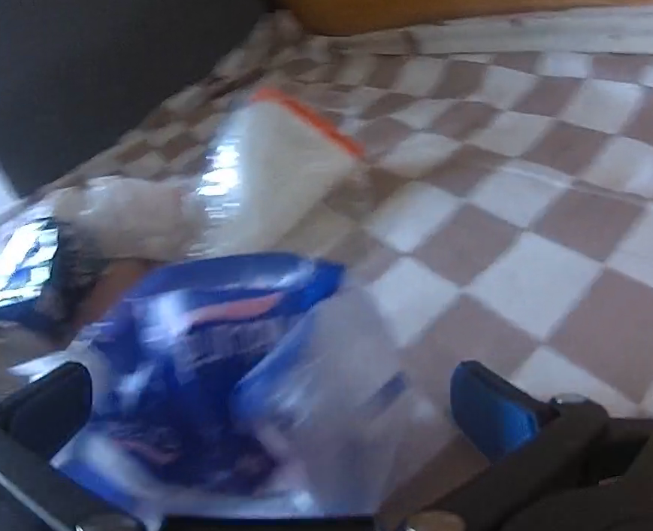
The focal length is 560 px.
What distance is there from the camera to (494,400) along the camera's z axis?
0.11m

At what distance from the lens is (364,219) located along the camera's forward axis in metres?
0.27

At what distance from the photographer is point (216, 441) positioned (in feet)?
0.41

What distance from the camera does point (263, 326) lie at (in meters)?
0.13

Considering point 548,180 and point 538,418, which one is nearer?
point 538,418

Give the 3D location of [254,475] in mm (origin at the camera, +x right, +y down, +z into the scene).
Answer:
(-16, 50, 124)

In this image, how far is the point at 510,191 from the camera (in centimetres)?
23.5

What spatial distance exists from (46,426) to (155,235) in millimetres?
209

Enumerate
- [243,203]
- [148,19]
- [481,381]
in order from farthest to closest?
[148,19], [243,203], [481,381]

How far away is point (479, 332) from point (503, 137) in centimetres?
13.5

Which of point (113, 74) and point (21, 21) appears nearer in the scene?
point (21, 21)

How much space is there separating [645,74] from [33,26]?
527 millimetres

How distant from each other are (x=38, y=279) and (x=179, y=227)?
86 mm

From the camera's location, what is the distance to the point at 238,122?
301 millimetres

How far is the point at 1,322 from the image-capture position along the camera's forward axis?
22.6 cm

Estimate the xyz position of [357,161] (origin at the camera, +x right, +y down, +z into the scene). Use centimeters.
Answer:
(1.6, -5.4, 28.8)

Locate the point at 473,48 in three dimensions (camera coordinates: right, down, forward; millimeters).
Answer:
(107, -152, 368)

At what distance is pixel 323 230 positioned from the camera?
0.901ft

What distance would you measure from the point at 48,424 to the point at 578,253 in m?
0.17

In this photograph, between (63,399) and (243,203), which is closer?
(63,399)

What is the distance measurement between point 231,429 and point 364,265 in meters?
0.13

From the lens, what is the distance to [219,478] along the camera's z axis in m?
0.13

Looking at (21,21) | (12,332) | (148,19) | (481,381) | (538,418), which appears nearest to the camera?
(538,418)
